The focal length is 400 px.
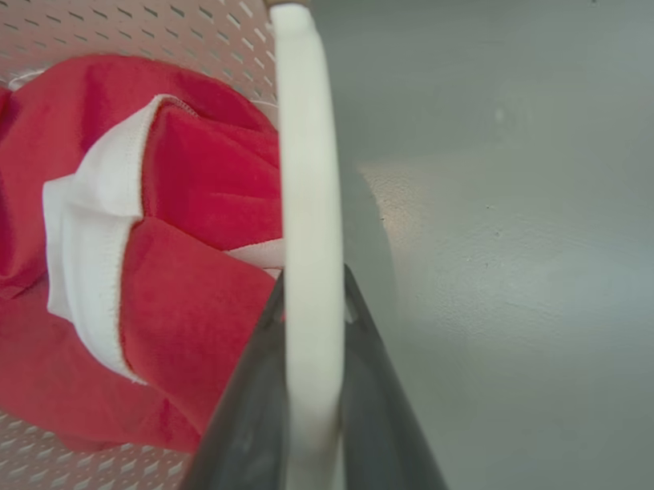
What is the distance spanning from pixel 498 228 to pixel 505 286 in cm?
3.0

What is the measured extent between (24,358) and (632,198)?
0.975ft

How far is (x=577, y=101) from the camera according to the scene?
0.196 metres

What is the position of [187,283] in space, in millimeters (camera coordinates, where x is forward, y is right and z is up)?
(137, -48, -13)

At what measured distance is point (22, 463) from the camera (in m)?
0.182

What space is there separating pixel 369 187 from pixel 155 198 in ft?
0.372

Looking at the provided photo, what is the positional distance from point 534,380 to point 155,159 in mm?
209

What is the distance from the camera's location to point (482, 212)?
20.7 cm

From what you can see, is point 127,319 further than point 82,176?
No

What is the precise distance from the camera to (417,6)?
0.702 ft

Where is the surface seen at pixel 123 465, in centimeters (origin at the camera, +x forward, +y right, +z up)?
(18.4, -9.9, -10.7)

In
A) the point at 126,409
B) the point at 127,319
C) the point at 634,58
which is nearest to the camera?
the point at 127,319

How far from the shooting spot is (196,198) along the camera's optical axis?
165 millimetres

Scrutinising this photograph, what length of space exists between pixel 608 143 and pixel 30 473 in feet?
1.058

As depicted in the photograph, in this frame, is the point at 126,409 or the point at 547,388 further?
the point at 547,388

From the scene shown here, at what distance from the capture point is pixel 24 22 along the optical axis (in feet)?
0.563

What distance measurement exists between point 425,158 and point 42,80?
0.196 metres

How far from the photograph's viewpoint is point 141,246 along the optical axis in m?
0.135

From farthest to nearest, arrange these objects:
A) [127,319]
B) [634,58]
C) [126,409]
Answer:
[634,58] → [126,409] → [127,319]

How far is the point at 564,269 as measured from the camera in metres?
0.198

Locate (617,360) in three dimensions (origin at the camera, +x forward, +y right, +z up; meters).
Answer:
(0.192, 0.147, -0.059)

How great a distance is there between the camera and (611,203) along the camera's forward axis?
0.193 metres

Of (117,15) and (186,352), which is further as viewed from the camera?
(117,15)
